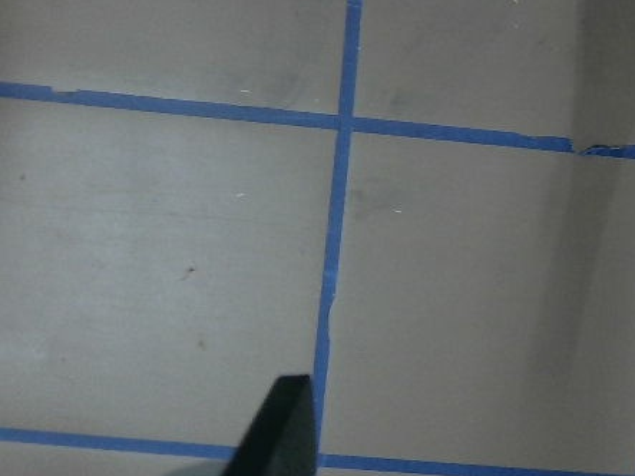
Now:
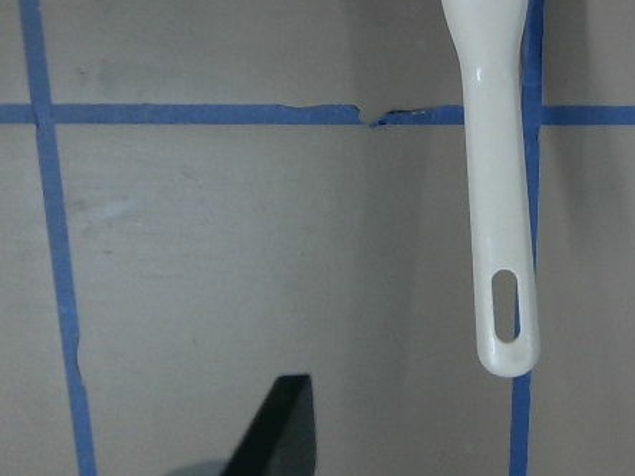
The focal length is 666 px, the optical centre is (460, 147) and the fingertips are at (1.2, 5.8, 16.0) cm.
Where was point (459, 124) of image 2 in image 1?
out of view
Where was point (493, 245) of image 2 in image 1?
out of view
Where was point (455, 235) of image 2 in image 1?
[627, 240]
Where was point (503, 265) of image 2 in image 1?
out of view
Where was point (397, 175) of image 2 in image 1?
[593, 192]
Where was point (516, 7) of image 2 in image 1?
out of view
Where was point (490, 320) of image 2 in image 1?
out of view
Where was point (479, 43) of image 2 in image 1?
out of view
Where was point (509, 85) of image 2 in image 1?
out of view
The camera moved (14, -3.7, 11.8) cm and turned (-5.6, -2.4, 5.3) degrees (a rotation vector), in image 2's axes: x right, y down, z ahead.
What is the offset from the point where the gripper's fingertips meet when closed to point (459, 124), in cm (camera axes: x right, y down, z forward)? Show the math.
In image 1: out of view, so can't triangulate
Depth by eye ≈ 32.5 cm
Right of the camera = (x − centre x) × depth / focal length = (459 − 460) × 32.5 / 666 = 0.0 cm
Down from the camera = (y − centre y) × depth / focal length = (124 − 147) × 32.5 / 666 = -1.1 cm
Offset = (right, down, depth) − fingertips = (0.0, -1.1, 32.5) − (1.2, 5.8, 16.0) = (-1.2, -6.9, 16.5) cm
Between the fingers? no
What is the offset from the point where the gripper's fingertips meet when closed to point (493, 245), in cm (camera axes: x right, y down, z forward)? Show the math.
In image 1: out of view, so can't triangulate
Depth by eye ≈ 25.3 cm
Right of the camera = (x − centre x) × depth / focal length = (493 − 460) × 25.3 / 666 = 1.3 cm
Down from the camera = (y − centre y) × depth / focal length = (245 − 147) × 25.3 / 666 = 3.7 cm
Offset = (right, down, depth) − fingertips = (1.3, 3.7, 25.3) − (1.2, 5.8, 16.0) = (0.1, -2.1, 9.3) cm
Between the fingers? no
